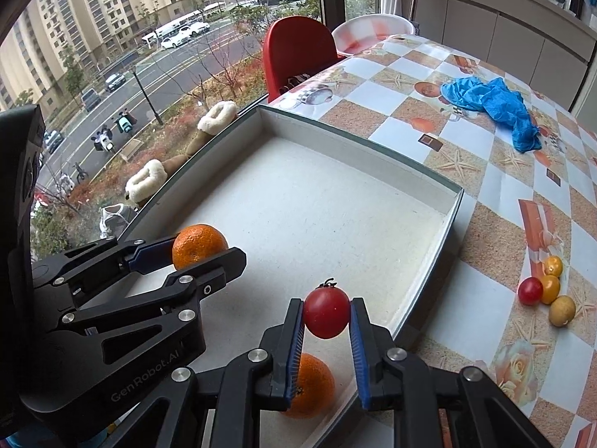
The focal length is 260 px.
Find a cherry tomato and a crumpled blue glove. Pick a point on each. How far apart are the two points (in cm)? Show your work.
Cherry tomato: pixel (326, 311), depth: about 11.0 cm
Crumpled blue glove: pixel (495, 103), depth: about 24.7 cm
Difference in the image plane: about 31.6 cm
Depth difference = 24.7 - 11.0 = 13.7 cm
Distance = sqrt(difference in the image plane^2 + depth difference^2) = sqrt(31.6^2 + 13.7^2) = 34.4 cm
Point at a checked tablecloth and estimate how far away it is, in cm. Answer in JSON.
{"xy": [489, 225], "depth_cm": 19.1}
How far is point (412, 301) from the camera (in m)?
0.135
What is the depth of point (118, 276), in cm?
11.9
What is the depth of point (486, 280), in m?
0.169
